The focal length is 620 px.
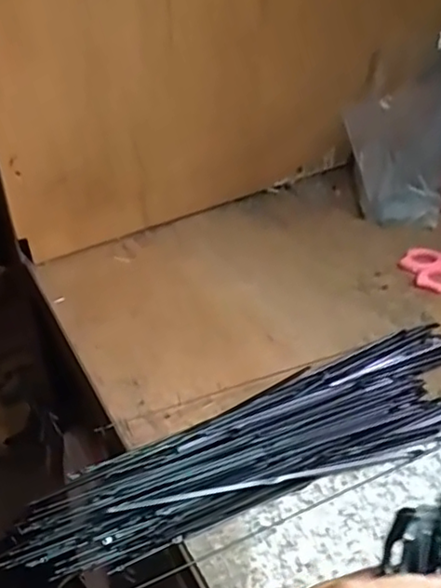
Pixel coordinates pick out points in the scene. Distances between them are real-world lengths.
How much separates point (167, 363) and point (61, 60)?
0.872 feet

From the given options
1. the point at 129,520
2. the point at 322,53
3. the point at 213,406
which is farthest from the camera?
the point at 322,53

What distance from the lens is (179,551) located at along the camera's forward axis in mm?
371

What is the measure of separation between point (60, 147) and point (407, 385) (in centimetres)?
37.1

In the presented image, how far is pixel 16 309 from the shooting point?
1168mm

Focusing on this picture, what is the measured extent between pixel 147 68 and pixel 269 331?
26.7 cm

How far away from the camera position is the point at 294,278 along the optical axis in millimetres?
628

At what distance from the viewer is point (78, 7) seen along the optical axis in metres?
0.53

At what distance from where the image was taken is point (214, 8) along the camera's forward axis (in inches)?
24.52

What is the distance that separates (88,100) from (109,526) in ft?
1.28

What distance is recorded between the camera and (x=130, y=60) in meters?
0.61

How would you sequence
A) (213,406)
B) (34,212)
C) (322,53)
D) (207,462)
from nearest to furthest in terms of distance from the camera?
1. (207,462)
2. (213,406)
3. (34,212)
4. (322,53)

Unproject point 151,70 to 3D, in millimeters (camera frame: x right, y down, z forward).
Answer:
(-68, -198, 627)

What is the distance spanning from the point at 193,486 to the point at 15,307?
0.86 m

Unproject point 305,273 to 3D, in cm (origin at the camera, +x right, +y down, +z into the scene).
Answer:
(7.9, -1.4, 63.3)

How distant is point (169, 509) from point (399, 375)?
0.22m

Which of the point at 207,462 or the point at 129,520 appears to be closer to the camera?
the point at 129,520

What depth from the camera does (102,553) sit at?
36.1 centimetres

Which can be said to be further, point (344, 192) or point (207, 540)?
point (344, 192)

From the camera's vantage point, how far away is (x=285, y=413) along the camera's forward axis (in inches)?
17.97

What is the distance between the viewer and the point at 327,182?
2.539ft

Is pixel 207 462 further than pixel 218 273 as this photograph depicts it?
No

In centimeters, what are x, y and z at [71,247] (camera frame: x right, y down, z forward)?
(-15.8, -4.6, 66.0)
